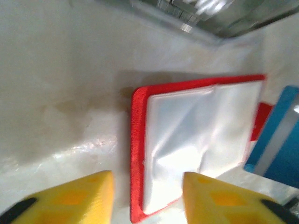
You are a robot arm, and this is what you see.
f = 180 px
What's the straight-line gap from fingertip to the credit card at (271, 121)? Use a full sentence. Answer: The Euclidean distance from the gripper fingertips to the credit card at (271, 121) is 11.5 centimetres.
